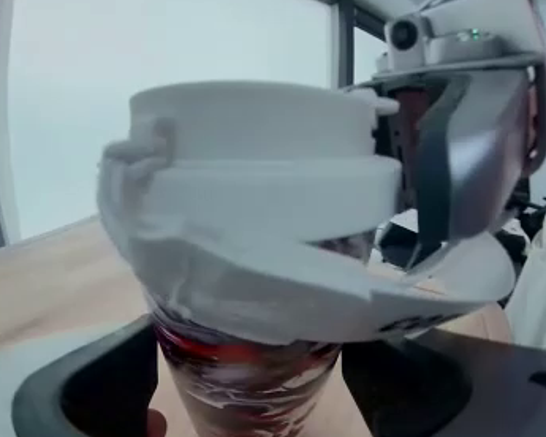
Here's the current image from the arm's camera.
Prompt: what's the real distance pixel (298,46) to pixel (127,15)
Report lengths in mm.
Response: 809 mm

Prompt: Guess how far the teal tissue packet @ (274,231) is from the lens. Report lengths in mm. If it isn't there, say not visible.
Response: not visible

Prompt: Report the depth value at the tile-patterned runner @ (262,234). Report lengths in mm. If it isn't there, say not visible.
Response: not visible

